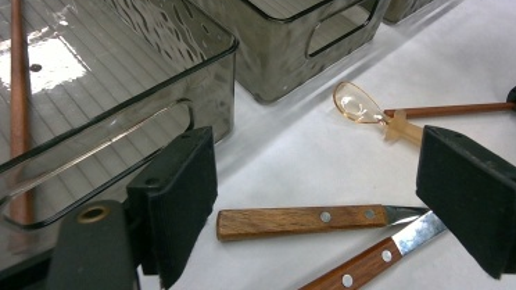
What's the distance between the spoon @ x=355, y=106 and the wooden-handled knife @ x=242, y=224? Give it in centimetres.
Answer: about 13.2 centimetres
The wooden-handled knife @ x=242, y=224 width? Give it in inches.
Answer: about 0.5 inches
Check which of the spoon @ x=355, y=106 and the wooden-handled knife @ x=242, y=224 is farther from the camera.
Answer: the spoon
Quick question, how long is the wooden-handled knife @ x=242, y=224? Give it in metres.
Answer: about 0.122 metres
